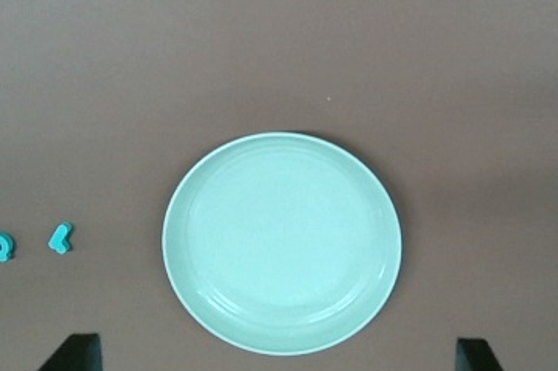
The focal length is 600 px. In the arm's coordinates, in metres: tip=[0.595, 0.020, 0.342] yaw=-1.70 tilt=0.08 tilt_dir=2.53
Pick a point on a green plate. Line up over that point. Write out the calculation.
Green plate: pixel (283, 242)
Going straight down, the gripper lands at: (322, 127)
Error right in the image ≈ -0.034 m
Error up in the image ≈ -0.101 m
Image right, in the arm's axes = (cos(yaw), sin(yaw)) = (cos(-1.70), sin(-1.70)) = (-0.129, -0.992)
Image up, in the arm's axes = (-sin(yaw), cos(yaw)) = (0.992, -0.129)
Move = error right * image right + error up * image up = -0.034 * (-0.129, -0.992) + (-0.101) * (0.992, -0.129) = (-0.096, 0.047) m
New position = tip + move = (0.595, 0.020) + (-0.096, 0.047) = (0.499, 0.067) m
Distance to move = sqrt((-0.096)^2 + 0.047^2) = 0.107 m
Lined up to begin with (within 0.02 m)? 0.107 >= 0.02, so no
